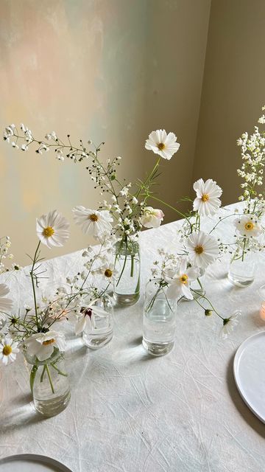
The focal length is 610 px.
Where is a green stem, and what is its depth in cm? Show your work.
Pixel: (33, 282)
Edges: (37, 328), (38, 242)
Span in pixels = sqrt((38 - 37)^2 + (328 - 242)^2) = 86 px
Actual span: about 12.1 cm
Distance = focal length * actual span / span in pixels = 610 * 12.1 / 86 = 85.8 cm
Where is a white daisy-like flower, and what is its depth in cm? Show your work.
Pixel: (45, 344)
Edges: (27, 348), (65, 339)
Span in pixels = sqrt((65 - 27)^2 + (348 - 339)^2) = 39 px
Actual span: about 5.4 cm
Distance = focal length * actual span / span in pixels = 610 * 5.4 / 39 = 84.5 cm
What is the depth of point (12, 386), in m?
1.015
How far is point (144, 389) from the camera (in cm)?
101.7
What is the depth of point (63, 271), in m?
1.302
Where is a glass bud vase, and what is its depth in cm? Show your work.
Pixel: (158, 319)
Edges: (156, 279), (160, 355)
Span in pixels = sqrt((160 - 156)^2 + (355 - 279)^2) = 76 px
Actual span: about 13.3 cm
Distance = focal length * actual span / span in pixels = 610 * 13.3 / 76 = 106.8 cm
